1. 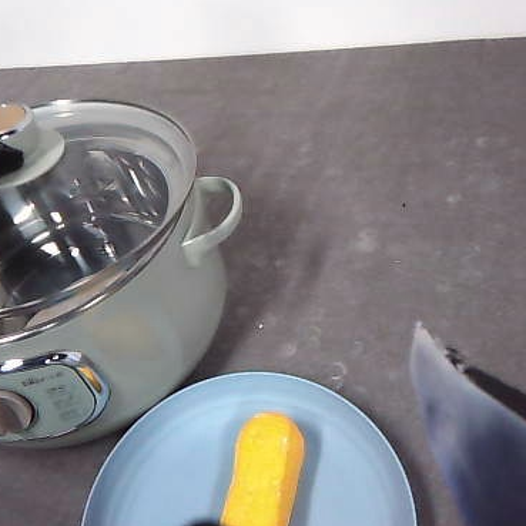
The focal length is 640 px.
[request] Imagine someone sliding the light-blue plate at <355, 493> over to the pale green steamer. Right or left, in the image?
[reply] left
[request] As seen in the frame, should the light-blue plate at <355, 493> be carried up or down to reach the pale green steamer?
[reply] up
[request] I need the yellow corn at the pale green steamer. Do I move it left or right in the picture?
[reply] left
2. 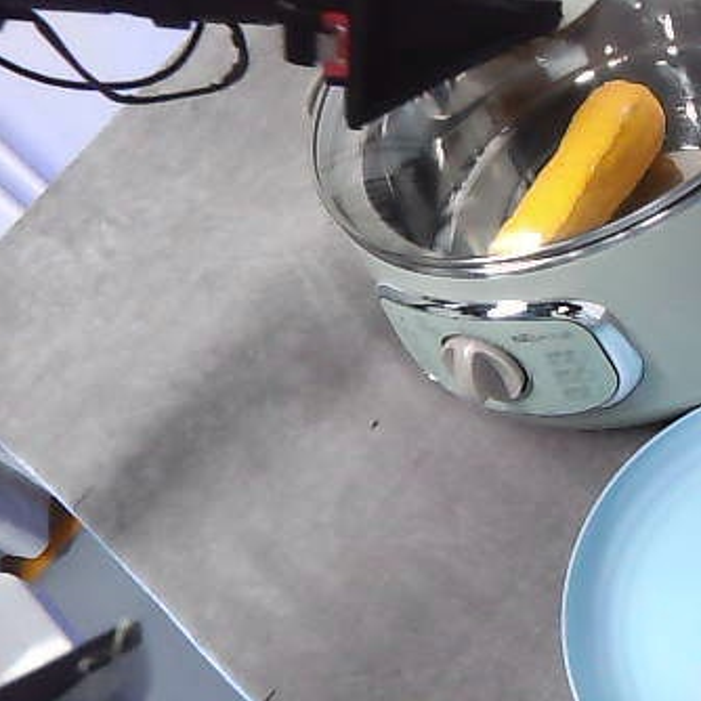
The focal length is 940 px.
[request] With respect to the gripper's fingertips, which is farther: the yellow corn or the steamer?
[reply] yellow corn
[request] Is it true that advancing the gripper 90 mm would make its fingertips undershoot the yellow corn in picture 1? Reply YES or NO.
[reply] YES
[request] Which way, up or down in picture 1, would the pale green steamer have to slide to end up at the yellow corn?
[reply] down
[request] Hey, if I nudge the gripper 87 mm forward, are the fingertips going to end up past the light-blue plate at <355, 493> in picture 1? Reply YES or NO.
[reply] NO
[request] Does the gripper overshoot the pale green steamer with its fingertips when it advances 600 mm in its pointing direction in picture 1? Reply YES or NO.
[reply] YES
